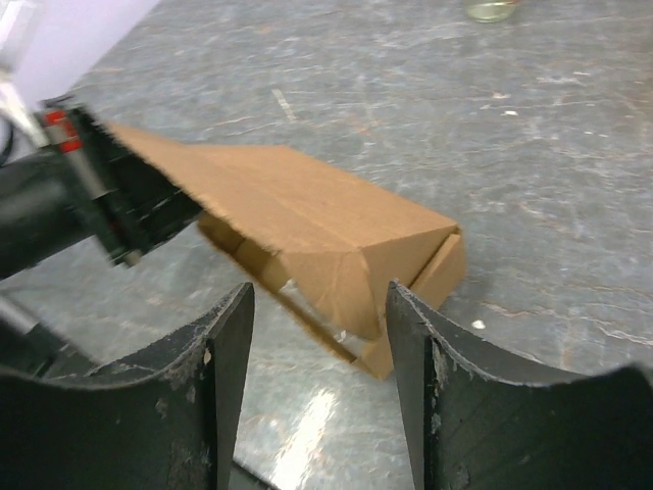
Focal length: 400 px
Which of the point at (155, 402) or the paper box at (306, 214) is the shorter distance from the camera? point at (155, 402)
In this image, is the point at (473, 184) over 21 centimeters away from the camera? yes
